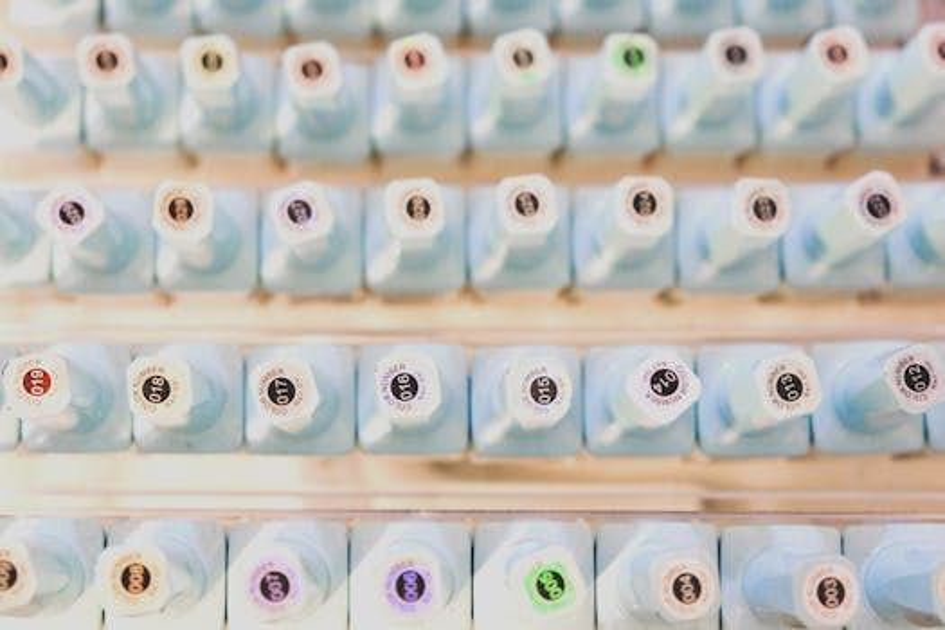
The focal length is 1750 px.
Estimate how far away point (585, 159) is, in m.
0.427
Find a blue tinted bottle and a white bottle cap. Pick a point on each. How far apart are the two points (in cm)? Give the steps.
Blue tinted bottle: at (321, 107), depth ≈ 40.8 cm
White bottle cap: at (139, 580), depth ≈ 37.5 cm
Gap across the image ≈ 11.1 cm
Depth gap = 40.8 - 37.5 = 3.3 cm
Straight-line distance = √(gap across the image² + depth gap²) = √(11.1² + 3.3²) = 11.6 cm
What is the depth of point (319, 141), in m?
0.420
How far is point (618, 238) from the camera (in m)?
0.400
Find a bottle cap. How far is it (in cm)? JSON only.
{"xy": [285, 393], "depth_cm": 38.4}
